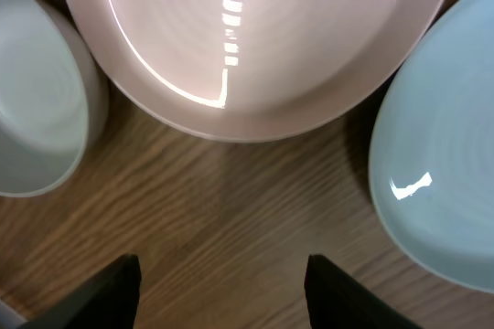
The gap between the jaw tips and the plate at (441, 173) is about 16 centimeters.
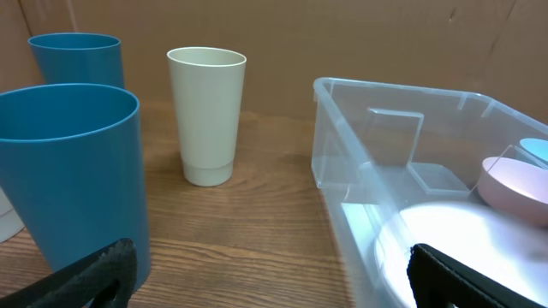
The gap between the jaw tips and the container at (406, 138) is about 41 centimeters.
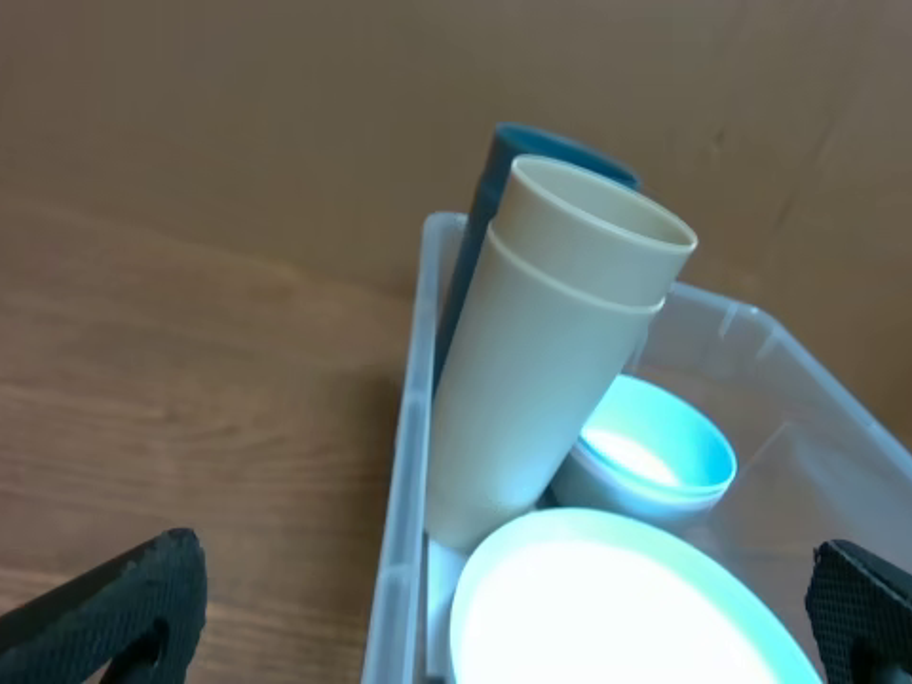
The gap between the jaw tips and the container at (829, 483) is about 35 centimeters.
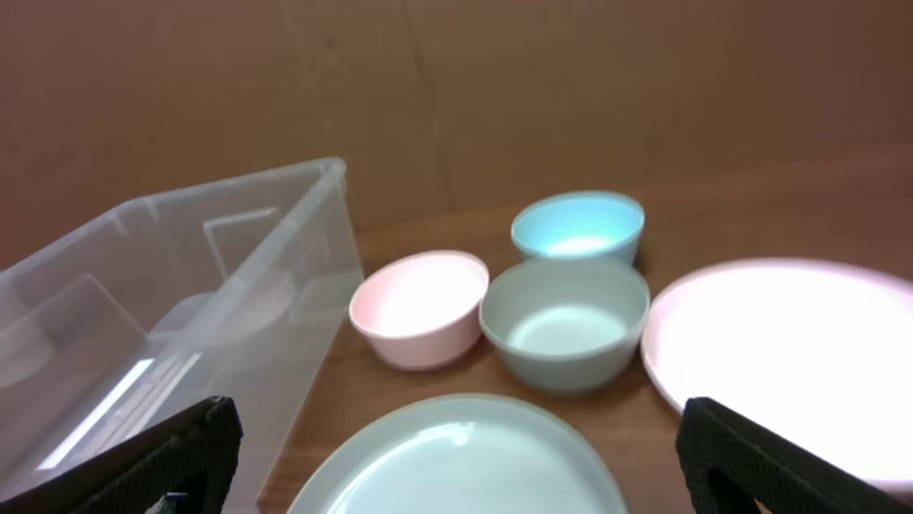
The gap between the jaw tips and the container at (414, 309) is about 34 centimeters.
